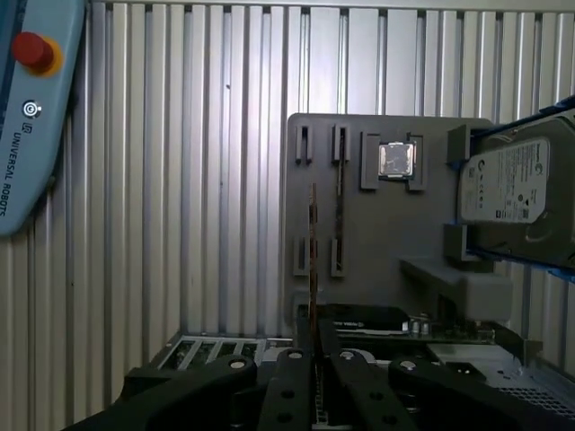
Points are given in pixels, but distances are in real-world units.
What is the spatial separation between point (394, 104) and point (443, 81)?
0.06 m

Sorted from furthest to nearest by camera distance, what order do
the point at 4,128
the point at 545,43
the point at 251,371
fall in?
the point at 545,43 > the point at 4,128 > the point at 251,371

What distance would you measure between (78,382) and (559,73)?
59.2 cm

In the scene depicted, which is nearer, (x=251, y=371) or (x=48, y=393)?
(x=251, y=371)

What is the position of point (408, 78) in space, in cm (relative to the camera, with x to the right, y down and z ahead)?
(12.2, -14.3, 35.8)

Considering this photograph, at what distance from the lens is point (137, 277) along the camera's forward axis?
0.36 metres

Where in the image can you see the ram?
(311,260)

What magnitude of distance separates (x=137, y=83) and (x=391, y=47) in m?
0.26

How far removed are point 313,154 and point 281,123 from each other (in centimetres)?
4.8

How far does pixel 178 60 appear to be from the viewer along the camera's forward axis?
357 millimetres

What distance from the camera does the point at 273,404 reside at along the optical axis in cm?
8.3

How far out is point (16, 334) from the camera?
366mm

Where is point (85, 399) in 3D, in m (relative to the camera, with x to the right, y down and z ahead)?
(-0.213, 0.189, 0.369)

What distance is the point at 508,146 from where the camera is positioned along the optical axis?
0.28 m

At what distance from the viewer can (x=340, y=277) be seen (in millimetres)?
357

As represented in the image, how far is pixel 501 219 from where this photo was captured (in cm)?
28.2

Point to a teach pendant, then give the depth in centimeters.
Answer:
(32, 118), 32.6 centimeters

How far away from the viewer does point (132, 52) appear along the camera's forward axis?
1.168ft
